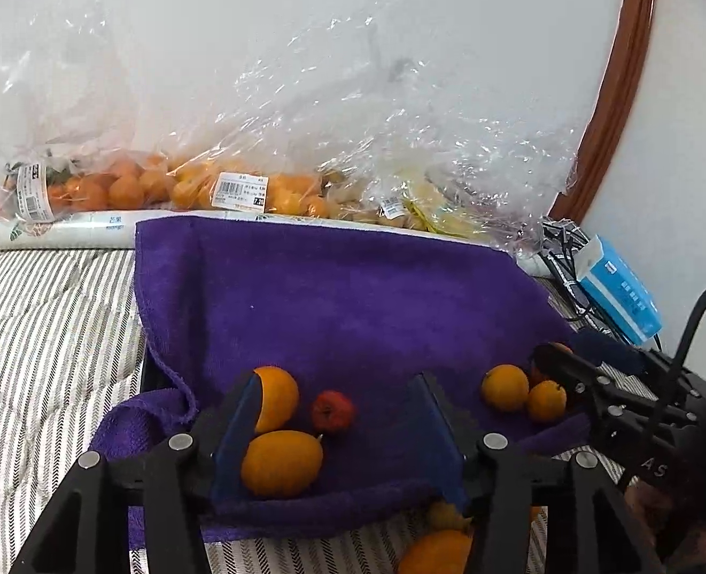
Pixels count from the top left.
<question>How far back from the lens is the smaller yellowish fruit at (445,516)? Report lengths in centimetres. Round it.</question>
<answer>13</answer>
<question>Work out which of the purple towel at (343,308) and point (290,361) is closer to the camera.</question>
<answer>point (290,361)</answer>
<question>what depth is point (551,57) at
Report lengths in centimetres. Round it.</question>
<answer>38</answer>
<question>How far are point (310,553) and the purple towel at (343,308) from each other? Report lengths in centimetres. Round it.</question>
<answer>17</answer>
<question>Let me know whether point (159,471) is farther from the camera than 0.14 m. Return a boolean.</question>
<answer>False</answer>
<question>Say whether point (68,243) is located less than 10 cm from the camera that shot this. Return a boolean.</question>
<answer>False</answer>
